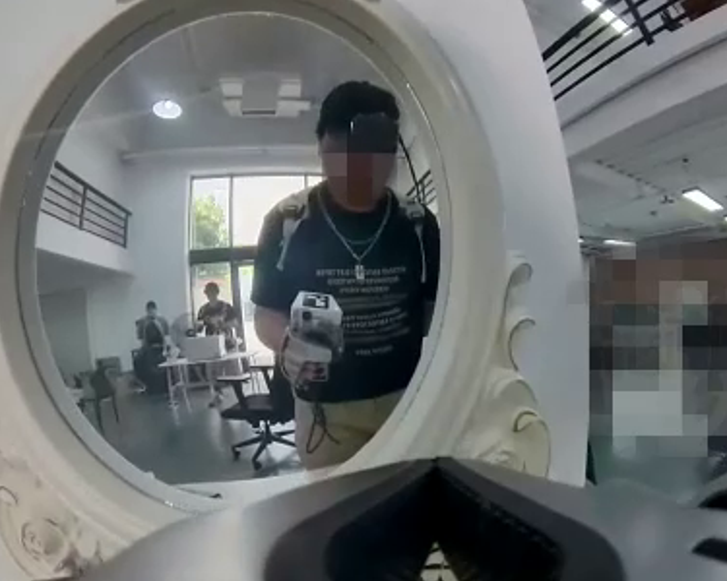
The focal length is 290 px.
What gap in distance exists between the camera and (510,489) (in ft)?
0.22

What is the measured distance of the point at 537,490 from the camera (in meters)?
0.06

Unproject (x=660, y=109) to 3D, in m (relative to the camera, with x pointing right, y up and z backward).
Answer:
(2.094, 1.477, -1.316)

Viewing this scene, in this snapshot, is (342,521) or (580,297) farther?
(580,297)

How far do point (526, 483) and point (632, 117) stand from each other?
2921 mm

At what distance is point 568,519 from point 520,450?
0.29m

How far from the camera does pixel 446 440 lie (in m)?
0.25

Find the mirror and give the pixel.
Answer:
[237, 215]

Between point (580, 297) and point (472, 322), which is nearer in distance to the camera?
point (472, 322)

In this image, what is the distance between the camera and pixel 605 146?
197.1 centimetres

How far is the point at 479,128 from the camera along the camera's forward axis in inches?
11.70

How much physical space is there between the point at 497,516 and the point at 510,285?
25.8cm

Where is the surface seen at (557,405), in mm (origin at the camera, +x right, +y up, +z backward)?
(267, -161, -329)

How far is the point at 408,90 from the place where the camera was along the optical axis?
29.9 cm

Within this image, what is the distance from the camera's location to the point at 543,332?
0.33 meters

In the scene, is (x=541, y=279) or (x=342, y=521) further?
(x=541, y=279)

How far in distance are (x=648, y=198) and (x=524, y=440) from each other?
15.244ft

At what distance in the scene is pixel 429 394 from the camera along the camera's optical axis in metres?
0.26
